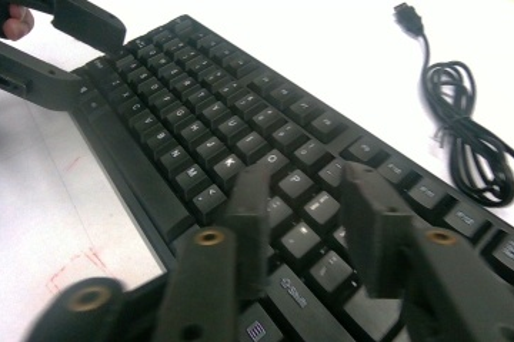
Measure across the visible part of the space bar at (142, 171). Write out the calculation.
Actual size ≈ 1.6 cm
Edges: (127, 182), (152, 164)
Size in the image = √((152 - 127)² + (182 - 164)²) = 31 px
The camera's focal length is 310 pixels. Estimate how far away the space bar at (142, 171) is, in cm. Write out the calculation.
Depth = focal length × actual size / size in the image = 310 × 1.6 / 31 = 16.0 cm
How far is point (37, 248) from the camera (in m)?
0.173
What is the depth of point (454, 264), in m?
0.060
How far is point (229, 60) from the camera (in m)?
0.230
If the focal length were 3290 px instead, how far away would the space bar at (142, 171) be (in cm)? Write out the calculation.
Depth = focal length × actual size / size in the image = 3290 × 1.6 / 31 = 169.8 cm
